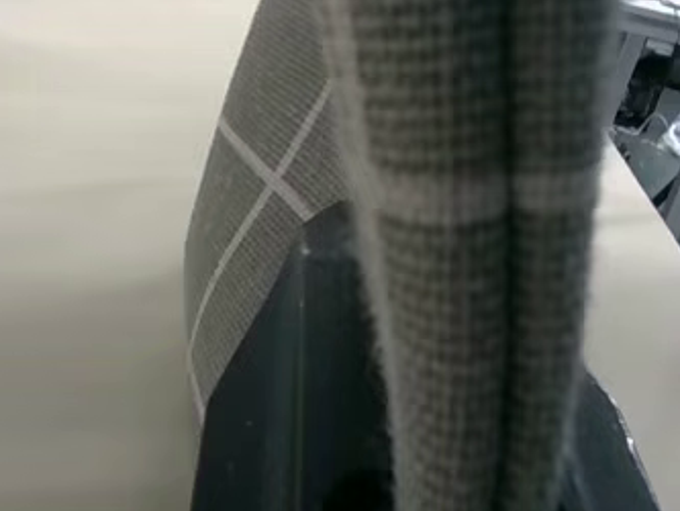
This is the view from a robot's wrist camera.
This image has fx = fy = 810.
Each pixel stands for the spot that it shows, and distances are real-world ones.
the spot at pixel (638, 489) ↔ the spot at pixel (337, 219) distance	1.4 inches
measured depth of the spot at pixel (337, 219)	3.3 inches
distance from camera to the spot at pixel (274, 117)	4.4 inches
